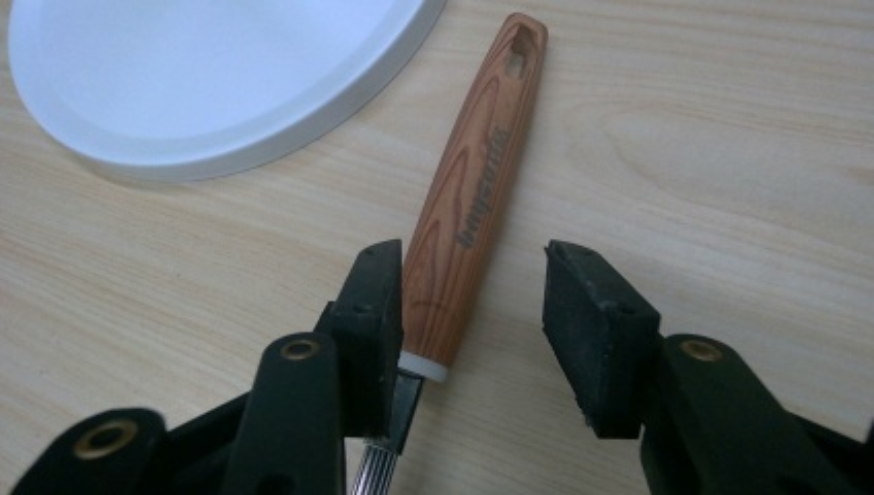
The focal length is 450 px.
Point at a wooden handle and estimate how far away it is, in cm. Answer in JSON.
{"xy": [456, 229], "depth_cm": 12.4}
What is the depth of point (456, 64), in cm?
16.5
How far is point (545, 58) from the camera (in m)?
0.158
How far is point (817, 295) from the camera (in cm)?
12.0
